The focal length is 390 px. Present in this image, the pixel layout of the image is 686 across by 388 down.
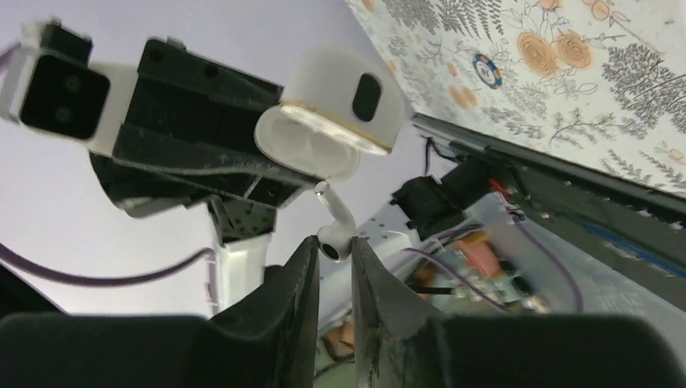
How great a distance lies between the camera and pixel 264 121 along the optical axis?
15.9 centimetres

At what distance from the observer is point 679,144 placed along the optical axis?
23.3cm

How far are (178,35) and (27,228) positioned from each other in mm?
527

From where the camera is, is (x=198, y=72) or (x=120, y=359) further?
(x=198, y=72)

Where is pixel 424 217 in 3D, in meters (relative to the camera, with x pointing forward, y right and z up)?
(0.562, 0.117, -0.034)

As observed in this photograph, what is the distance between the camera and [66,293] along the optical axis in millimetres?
877

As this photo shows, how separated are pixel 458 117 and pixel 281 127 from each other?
45.7 centimetres

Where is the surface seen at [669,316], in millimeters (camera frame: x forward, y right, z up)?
(383, 320, -120)

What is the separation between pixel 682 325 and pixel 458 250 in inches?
26.78

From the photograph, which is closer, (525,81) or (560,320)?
(560,320)

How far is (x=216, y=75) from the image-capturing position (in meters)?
0.207

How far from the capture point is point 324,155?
0.175 meters

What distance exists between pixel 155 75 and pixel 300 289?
0.176 m

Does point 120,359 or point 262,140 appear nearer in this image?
point 120,359

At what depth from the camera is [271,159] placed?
17.0cm

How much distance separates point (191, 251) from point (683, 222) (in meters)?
0.859

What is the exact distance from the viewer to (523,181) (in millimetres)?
496

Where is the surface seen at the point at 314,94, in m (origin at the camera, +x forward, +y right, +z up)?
(0.141, -0.011, 0.036)

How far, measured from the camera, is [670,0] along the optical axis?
0.181 metres

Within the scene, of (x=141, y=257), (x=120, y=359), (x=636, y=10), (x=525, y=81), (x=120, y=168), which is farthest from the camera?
(x=141, y=257)

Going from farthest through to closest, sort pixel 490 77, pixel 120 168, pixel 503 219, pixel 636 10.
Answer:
pixel 503 219 → pixel 490 77 → pixel 120 168 → pixel 636 10

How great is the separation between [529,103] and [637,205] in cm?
12.2

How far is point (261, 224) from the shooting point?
1.263 feet
